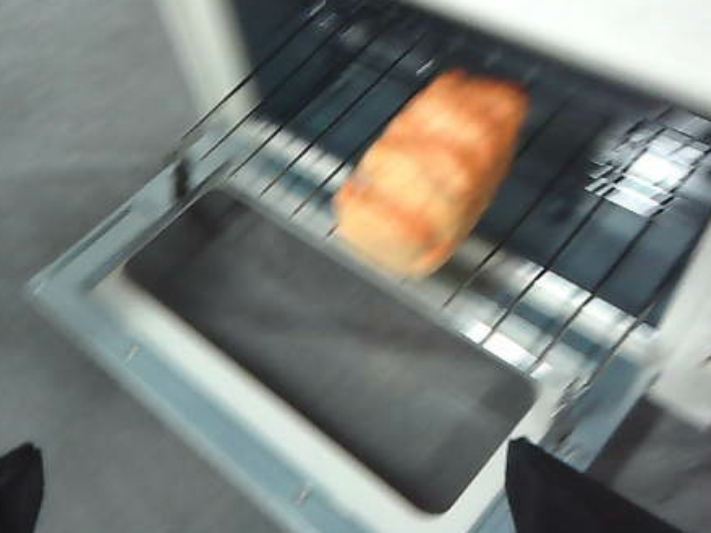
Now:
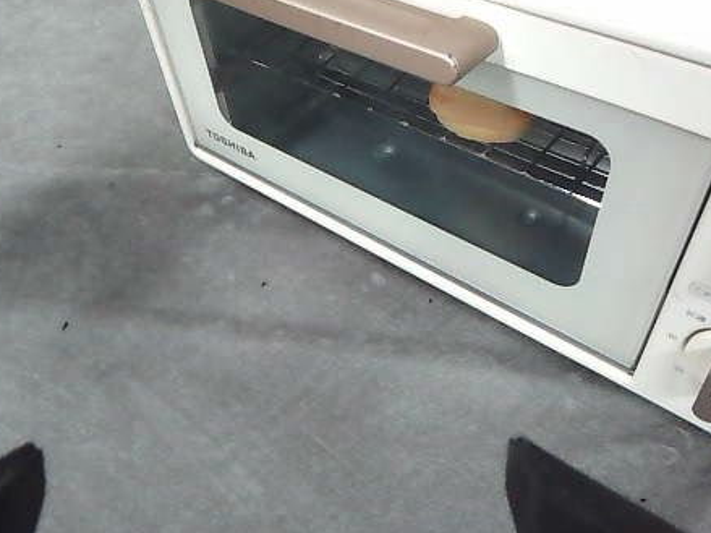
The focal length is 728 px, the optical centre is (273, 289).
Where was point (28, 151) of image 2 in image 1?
[48, 132]
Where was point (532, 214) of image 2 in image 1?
[560, 212]
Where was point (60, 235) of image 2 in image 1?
[84, 222]
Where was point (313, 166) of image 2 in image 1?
[336, 159]
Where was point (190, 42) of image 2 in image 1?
[213, 35]
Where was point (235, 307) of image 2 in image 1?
[259, 297]
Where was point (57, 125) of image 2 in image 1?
[76, 105]
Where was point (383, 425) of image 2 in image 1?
[405, 419]
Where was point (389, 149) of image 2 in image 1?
hidden
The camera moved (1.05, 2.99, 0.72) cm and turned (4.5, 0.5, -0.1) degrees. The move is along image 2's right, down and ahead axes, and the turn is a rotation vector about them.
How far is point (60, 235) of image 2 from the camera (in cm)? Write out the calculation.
Same point in image 1: (84, 222)
Lens distortion: small
With the camera's turn undone = (84, 222) rotated by (-4.5, -0.5, 0.1) degrees = (78, 279)
Disparity in y = 279 − 235 = 44 px
Pixels from centre = 279 − 289 = -10 px
Depth = (focal length × move down − pixels from centre × move ahead) ÷ disparity = (728 × 2.99 − (-10) × 0.72) ÷ 44 = (2176.72 − (-7.2)) ÷ 44 = 2183.92 ÷ 44 = 49.6 cm
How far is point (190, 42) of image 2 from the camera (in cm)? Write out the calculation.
Same point in image 1: (213, 35)
Lens distortion: small
With the camera's turn undone = (213, 35) rotated by (-4.5, -0.5, 0.1) degrees = (208, 97)
Disparity in y = 97 − 42 = 55 px
Pixels from centre = 97 − 289 = -192 px
Depth = (focal length × move down − pixels from centre × move ahead) ÷ disparity = (728 × 2.99 − (-192) × 0.72) ÷ 55 = (2176.72 − (-138.24)) ÷ 55 = 2314.96 ÷ 55 = 42.1 cm
